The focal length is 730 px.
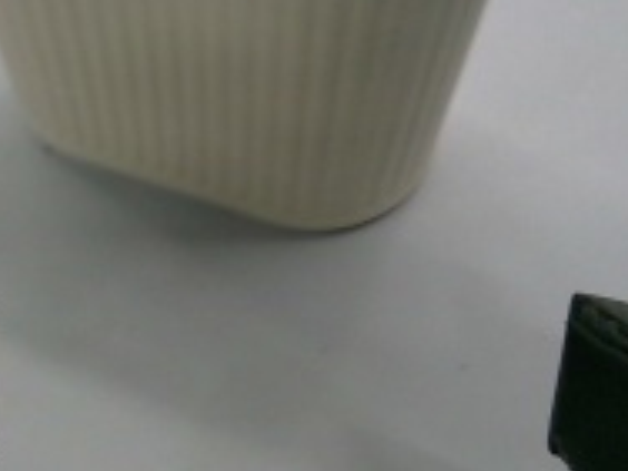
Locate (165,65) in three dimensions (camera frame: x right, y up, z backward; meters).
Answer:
(-0.026, 0.030, -0.128)

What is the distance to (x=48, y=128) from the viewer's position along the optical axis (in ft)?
0.508

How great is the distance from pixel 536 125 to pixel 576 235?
29 millimetres

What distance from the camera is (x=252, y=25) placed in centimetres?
11.6

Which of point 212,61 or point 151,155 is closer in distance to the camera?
point 212,61

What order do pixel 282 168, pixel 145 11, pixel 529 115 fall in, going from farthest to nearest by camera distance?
pixel 529 115 > pixel 282 168 > pixel 145 11

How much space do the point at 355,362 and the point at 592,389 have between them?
57mm

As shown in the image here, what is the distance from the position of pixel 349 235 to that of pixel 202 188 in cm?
3.2

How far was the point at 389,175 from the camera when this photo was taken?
146 millimetres

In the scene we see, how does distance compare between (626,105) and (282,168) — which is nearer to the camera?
(282,168)

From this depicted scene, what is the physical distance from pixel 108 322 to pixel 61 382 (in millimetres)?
15

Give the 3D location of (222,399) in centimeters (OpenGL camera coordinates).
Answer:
(-1.8, -3.1, -13.5)

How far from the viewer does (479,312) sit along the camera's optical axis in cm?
14.9

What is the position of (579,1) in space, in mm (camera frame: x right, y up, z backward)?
(65, 58, -198)

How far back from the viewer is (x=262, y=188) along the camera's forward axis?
146 mm

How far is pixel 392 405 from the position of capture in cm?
13.7

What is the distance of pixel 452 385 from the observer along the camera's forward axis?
0.460ft

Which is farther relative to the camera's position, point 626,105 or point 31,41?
point 626,105

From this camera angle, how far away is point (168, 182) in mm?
154

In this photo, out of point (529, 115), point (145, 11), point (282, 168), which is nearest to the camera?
point (145, 11)

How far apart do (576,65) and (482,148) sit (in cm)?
3.5

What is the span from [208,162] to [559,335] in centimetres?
7.6

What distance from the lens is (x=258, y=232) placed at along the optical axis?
155 mm
